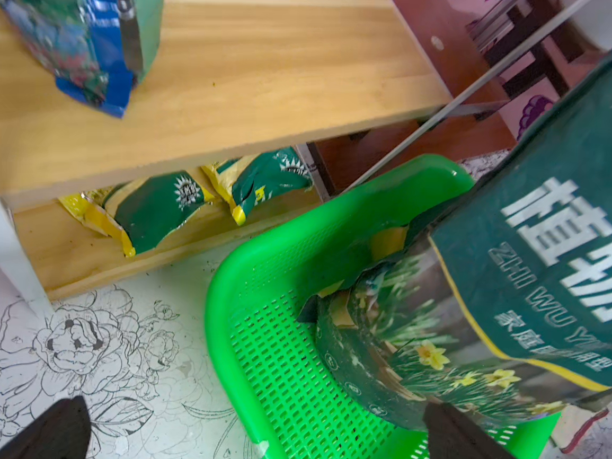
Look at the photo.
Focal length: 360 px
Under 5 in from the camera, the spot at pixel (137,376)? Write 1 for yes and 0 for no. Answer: 0
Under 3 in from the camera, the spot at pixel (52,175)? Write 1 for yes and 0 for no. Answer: 0
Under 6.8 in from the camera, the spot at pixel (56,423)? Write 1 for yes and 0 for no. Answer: 1
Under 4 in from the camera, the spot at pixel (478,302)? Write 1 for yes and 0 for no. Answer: 0
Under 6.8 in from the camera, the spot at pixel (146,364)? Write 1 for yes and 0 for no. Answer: 0
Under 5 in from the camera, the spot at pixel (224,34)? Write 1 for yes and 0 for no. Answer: 0
